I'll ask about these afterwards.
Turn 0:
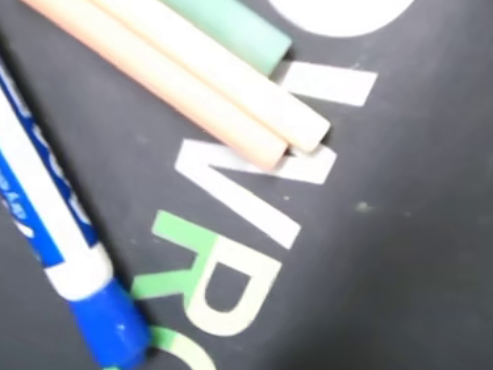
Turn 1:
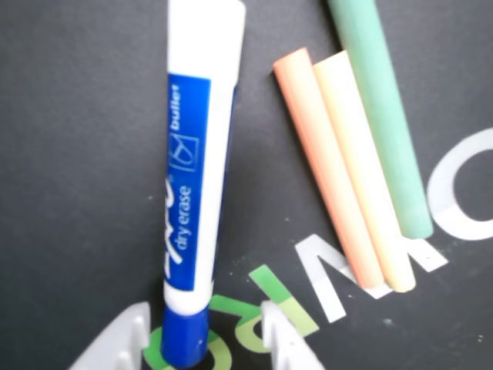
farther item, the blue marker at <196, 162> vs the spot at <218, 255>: the spot at <218, 255>
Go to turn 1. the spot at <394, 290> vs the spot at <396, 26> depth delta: 2 centimeters
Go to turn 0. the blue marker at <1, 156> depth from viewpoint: 11 centimeters
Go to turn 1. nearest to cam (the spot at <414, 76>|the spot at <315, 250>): the spot at <414, 76>
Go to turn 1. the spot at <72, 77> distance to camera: 8 centimeters
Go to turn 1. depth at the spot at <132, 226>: 10 centimeters
